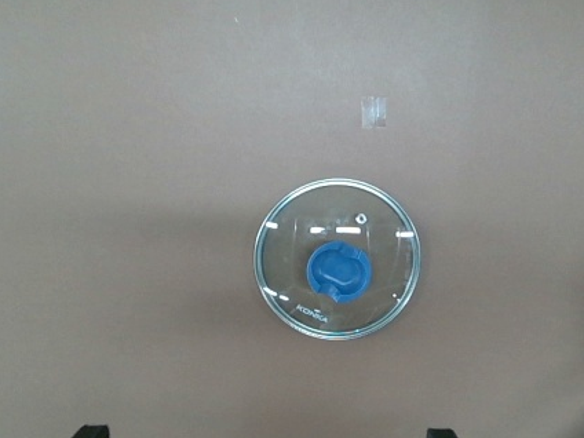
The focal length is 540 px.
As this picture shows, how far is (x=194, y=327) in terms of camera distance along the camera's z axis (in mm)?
573

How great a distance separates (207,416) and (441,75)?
1.442 ft

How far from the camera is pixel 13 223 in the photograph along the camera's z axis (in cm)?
56.2

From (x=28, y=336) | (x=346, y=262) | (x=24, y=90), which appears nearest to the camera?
(x=346, y=262)

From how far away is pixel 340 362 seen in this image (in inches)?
22.61

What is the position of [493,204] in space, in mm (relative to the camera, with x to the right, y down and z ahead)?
(207, -15, 542)

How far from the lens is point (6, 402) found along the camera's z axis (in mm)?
595

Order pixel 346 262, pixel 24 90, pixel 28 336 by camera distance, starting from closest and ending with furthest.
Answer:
pixel 346 262
pixel 24 90
pixel 28 336

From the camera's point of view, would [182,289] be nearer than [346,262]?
No

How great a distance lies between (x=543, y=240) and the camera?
546 millimetres

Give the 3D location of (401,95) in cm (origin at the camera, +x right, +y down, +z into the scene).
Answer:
(10.8, -12.1, 52.8)

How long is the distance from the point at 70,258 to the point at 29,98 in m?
0.166

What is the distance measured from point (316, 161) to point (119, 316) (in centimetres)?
26.7

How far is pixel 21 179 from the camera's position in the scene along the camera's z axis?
0.554m

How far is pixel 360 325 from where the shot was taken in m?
0.566

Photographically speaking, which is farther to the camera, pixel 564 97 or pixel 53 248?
pixel 53 248

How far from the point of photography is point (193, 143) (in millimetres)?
543

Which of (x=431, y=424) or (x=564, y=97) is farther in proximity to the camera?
(x=431, y=424)

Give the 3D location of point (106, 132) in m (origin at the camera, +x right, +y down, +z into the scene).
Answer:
(-0.186, -0.086, 0.544)

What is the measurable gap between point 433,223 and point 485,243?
59mm

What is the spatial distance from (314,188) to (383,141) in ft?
0.273

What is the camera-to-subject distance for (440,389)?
1.886ft

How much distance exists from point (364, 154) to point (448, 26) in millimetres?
146
